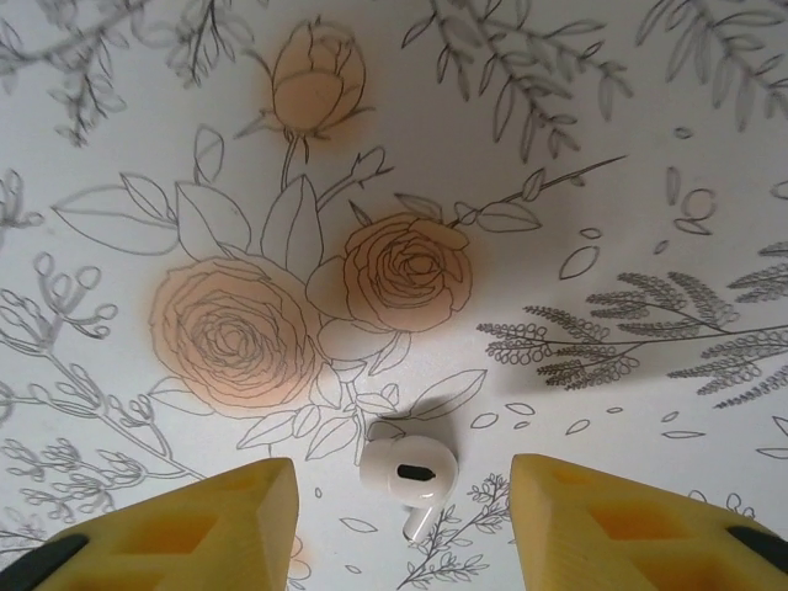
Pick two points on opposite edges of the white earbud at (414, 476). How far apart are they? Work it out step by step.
True span ≈ 1.6 cm
Edge pixels: (392, 494), (449, 449)
Span in pixels = √((449 - 392)² + (494 - 449)²) = 73 px
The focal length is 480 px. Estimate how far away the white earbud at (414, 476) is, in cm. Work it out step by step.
Depth = focal length × true span / span in pixels = 480 × 1.6 / 73 = 10.5 cm
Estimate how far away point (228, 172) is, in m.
0.09
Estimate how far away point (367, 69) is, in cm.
8.3
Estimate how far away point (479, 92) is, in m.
0.08
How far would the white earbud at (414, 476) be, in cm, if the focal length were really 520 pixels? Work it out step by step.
Depth = focal length × true span / span in pixels = 520 × 1.6 / 73 = 11.4 cm
